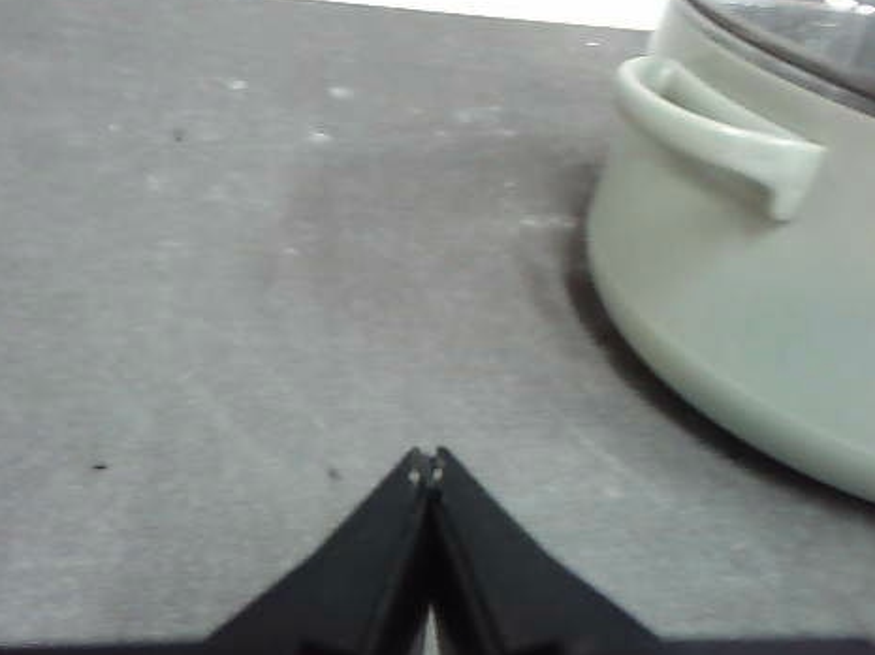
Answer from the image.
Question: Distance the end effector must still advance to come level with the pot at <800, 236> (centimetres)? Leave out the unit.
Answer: 13.1

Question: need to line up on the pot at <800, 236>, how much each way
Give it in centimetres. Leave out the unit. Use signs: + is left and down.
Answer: -11.1, -0.1

